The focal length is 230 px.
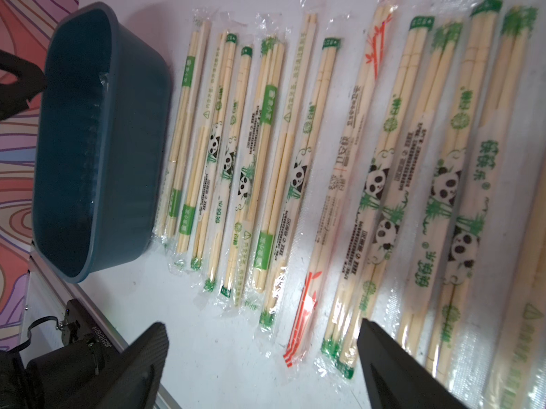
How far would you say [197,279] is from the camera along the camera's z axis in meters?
0.22

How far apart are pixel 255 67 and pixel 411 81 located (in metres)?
0.12

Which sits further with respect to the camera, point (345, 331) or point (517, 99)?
point (345, 331)

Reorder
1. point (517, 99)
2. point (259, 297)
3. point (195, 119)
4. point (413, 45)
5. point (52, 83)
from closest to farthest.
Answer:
1. point (517, 99)
2. point (413, 45)
3. point (259, 297)
4. point (195, 119)
5. point (52, 83)

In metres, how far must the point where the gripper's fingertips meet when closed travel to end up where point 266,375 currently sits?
0.12

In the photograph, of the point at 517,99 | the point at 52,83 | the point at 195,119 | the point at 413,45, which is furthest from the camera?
the point at 52,83

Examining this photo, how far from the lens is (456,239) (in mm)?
124

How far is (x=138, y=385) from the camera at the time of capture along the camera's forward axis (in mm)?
75

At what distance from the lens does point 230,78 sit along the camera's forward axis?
0.21 metres

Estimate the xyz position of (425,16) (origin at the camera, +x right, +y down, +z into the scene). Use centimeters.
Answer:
(8.8, -10.1, 13.4)

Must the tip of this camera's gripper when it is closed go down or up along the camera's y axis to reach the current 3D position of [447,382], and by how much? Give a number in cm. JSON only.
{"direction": "down", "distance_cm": 3.8}

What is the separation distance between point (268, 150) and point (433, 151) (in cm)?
11.0

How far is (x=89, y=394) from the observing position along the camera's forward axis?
59 mm

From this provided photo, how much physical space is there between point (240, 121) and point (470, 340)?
0.668 ft

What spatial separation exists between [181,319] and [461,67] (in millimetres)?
287

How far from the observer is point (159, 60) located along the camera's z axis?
236mm

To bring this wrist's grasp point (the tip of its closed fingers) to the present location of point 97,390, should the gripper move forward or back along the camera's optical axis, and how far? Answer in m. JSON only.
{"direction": "back", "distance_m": 0.034}

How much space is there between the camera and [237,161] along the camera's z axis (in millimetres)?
203

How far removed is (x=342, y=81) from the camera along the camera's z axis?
15.9cm

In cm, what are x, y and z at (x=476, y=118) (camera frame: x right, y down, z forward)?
(10.7, -4.2, 12.4)

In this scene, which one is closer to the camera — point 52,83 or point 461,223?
point 461,223

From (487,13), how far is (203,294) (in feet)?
0.87

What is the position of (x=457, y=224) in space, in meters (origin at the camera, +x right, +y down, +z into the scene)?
(0.097, 0.010, 0.124)

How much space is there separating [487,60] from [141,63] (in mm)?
259

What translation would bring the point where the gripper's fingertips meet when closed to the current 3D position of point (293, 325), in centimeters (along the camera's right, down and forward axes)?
(1.7, 3.2, 7.2)

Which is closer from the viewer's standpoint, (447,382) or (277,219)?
(447,382)

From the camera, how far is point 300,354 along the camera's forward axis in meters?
0.17
